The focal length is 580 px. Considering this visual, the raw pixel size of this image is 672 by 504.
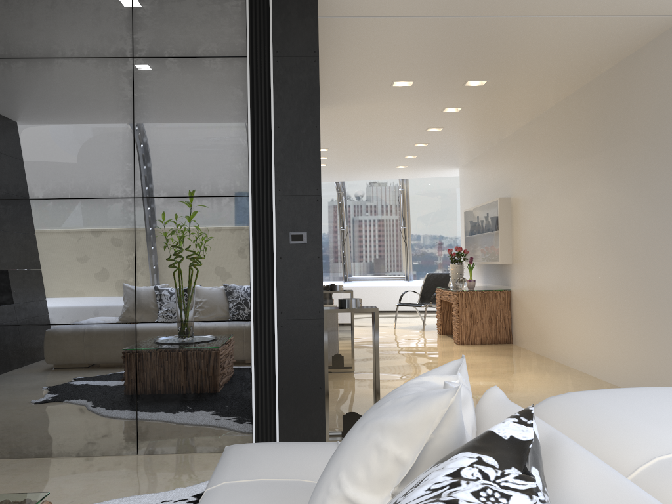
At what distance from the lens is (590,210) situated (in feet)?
18.9

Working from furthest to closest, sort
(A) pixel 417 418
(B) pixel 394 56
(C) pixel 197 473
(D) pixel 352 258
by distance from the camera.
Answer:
(D) pixel 352 258, (B) pixel 394 56, (C) pixel 197 473, (A) pixel 417 418

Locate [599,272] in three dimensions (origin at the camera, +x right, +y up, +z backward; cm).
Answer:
(253, -20, -559)

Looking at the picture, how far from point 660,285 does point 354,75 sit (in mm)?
3157

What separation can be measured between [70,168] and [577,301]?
4.95m

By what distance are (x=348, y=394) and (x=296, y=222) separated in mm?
1134

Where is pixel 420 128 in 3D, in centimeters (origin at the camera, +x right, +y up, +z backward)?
(111, 161, -761)

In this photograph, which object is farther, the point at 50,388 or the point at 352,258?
the point at 352,258

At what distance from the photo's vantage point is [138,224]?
3.61 m

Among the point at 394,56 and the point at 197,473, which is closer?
the point at 197,473

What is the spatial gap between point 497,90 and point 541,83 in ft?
1.44

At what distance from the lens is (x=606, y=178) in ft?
17.8

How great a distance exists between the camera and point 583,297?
593 centimetres

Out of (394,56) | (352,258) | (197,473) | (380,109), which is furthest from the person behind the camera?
(352,258)

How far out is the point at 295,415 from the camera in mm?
3622

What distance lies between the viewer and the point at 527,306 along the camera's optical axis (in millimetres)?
7514

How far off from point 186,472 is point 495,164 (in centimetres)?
686

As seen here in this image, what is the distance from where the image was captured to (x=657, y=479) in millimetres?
909

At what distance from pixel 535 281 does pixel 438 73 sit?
3.13m

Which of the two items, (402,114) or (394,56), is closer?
(394,56)

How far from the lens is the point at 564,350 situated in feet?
21.0

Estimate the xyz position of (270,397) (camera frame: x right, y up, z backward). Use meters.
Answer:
(-0.41, -0.91, -3.63)

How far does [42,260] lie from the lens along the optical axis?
3589 millimetres
